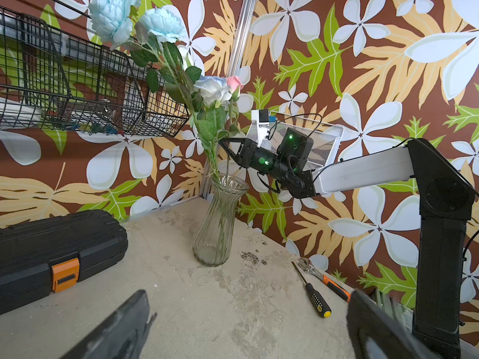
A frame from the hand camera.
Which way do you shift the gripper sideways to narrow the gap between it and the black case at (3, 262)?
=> Left.
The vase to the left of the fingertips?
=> Yes.
